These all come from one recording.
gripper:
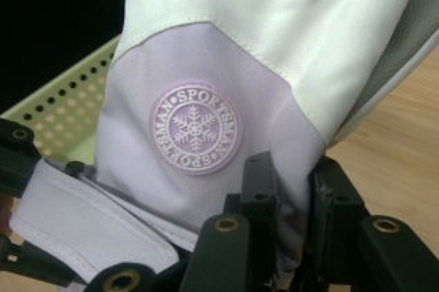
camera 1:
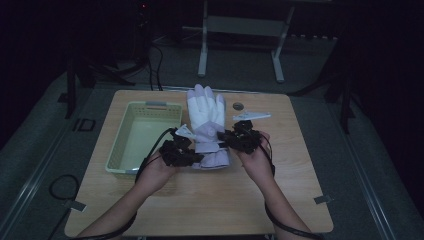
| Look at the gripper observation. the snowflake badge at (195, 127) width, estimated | 1 inch. |
